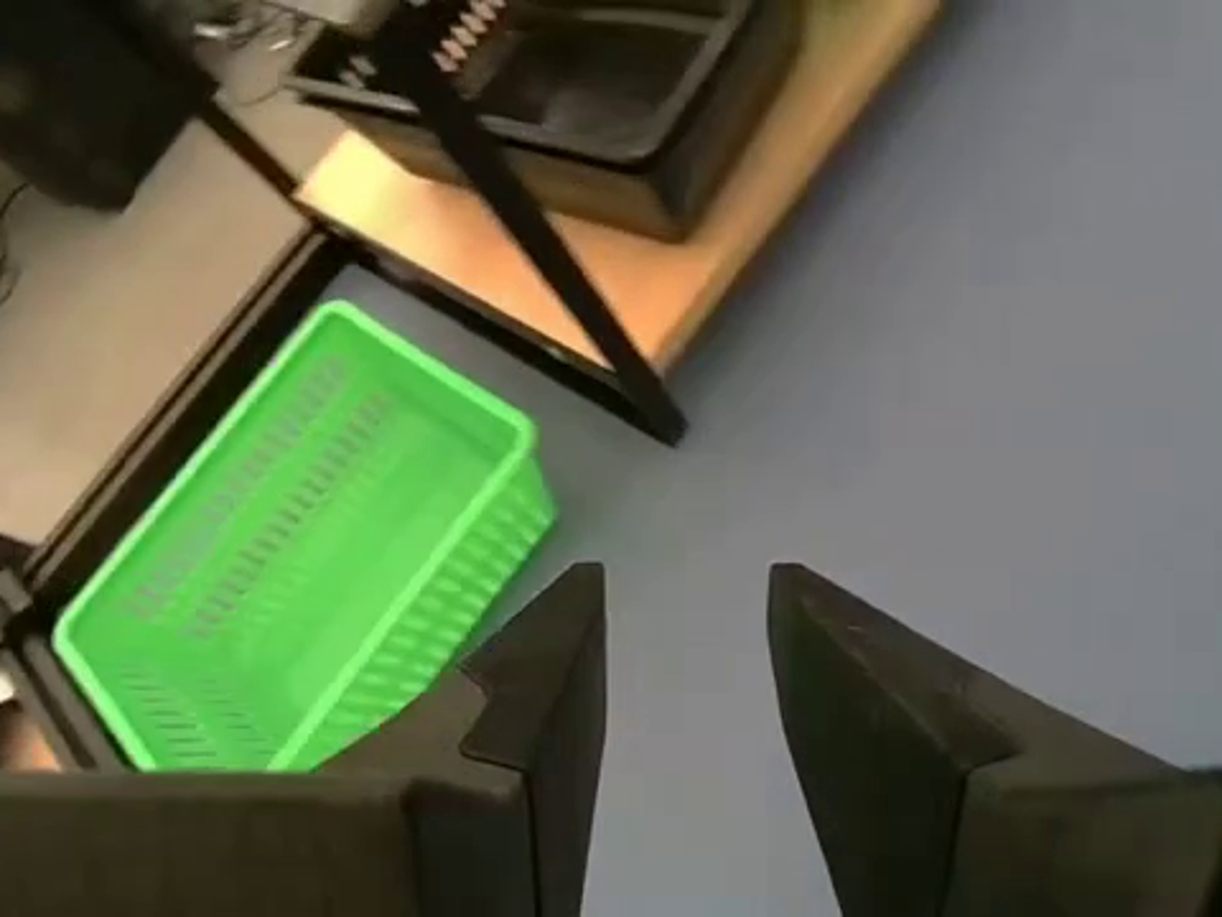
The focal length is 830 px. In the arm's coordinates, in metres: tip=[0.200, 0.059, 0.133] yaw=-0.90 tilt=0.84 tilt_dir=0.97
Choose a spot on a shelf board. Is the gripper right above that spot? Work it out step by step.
Shelf board: pixel (663, 281)
Going straight down, the gripper lands at: (808, 744)
Gap right in the image ~ -0.028 m
Gap up in the image ~ 0.141 m
Image right, in the arm's axes = (cos(yaw), sin(yaw)) = (cos(-0.90), sin(-0.90)) = (0.622, -0.783)
Image up, in the arm's axes = (-sin(yaw), cos(yaw)) = (0.783, 0.622)
Move = gap right * image right + gap up * image up = -0.028 * (0.622, -0.783) + 0.141 * (0.783, 0.622) = (0.093, 0.110) m
Target = tip + move = (0.200, 0.059) + (0.093, 0.110) = (0.293, 0.169) m
Length of the move = sqrt(0.093**2 + 0.110**2) = 0.144 m
Lined up (within 0.02 m)? 0.144 >= 0.02, so no
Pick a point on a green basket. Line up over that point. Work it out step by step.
Green basket: pixel (283, 602)
Going straight down, the gripper lands at: (808, 744)
Gap right in the image ~ -0.198 m
Gap up in the image ~ 0.061 m
Image right, in the arm's axes = (cos(yaw), sin(yaw)) = (cos(-0.90), sin(-0.90)) = (0.622, -0.783)
Image up, in the arm's axes = (-sin(yaw), cos(yaw)) = (0.783, 0.622)
Move = gap right * image right + gap up * image up = -0.198 * (0.622, -0.783) + 0.061 * (0.783, 0.622) = (-0.075, 0.193) m
Target = tip + move = (0.200, 0.059) + (-0.075, 0.193) = (0.125, 0.252) m
Length of the move = sqrt((-0.075)**2 + 0.193**2) = 0.207 m
Lined up already (within 0.02 m)? 0.207 >= 0.02, so no
